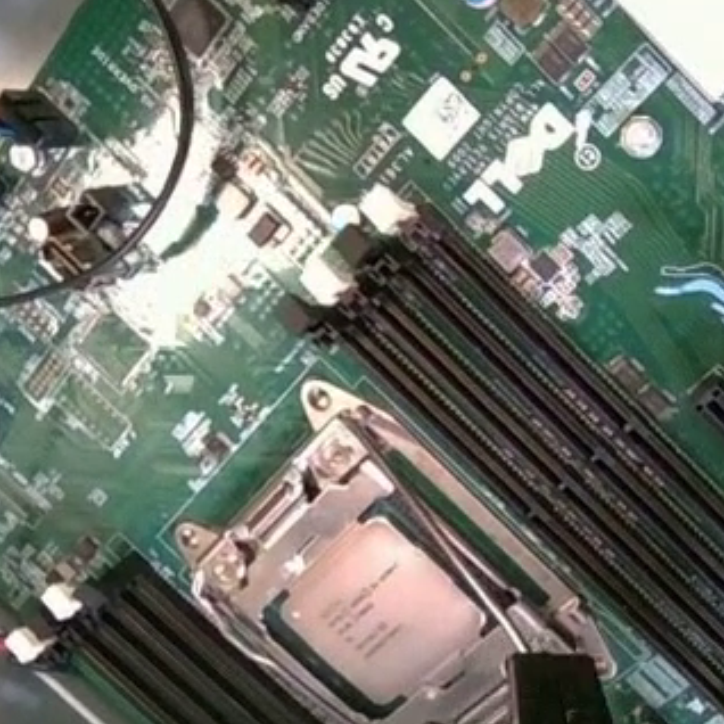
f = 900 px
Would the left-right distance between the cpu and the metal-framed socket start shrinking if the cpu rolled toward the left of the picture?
yes

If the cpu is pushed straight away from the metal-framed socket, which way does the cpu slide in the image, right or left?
right

